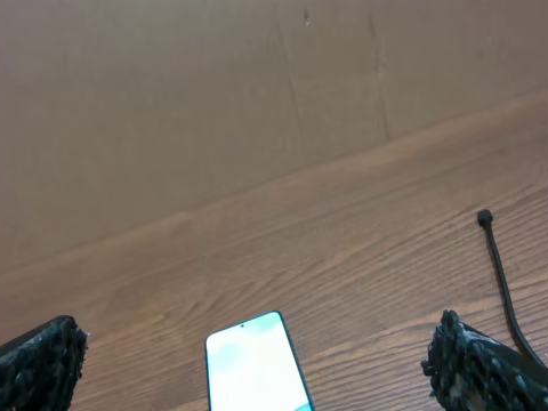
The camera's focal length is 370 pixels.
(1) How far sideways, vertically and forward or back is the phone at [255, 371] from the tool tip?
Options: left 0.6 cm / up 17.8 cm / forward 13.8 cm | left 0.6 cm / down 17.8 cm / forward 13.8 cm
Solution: left 0.6 cm / down 17.8 cm / forward 13.8 cm
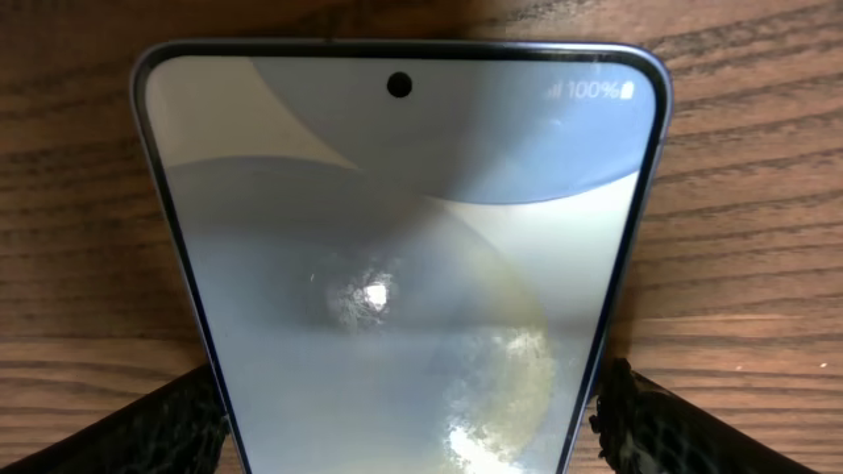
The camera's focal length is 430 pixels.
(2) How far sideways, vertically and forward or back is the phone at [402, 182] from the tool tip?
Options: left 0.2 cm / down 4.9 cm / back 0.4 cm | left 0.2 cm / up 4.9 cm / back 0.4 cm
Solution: left 0.2 cm / up 4.9 cm / back 0.4 cm
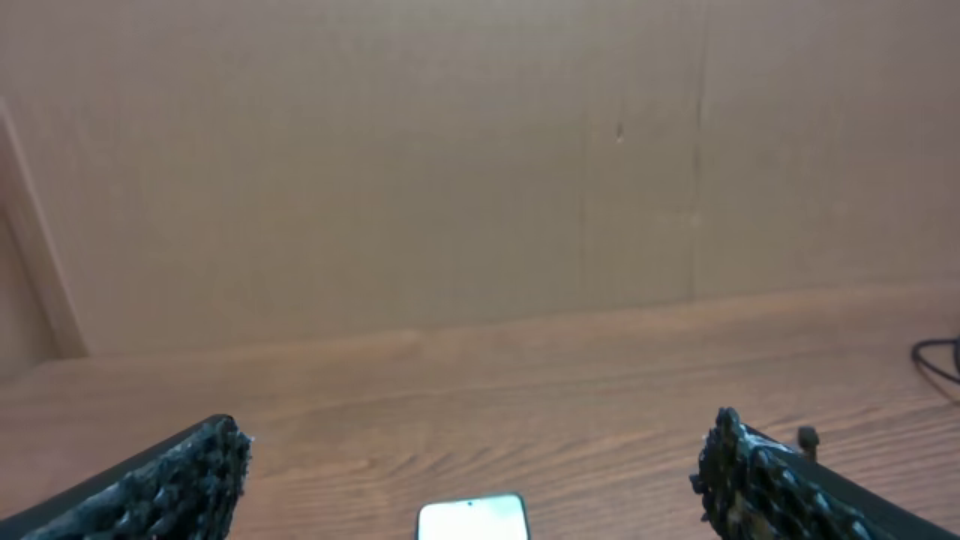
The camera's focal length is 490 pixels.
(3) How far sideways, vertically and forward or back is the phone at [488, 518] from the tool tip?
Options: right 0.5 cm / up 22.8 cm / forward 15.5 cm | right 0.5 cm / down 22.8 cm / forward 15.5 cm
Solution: right 0.5 cm / down 22.8 cm / forward 15.5 cm
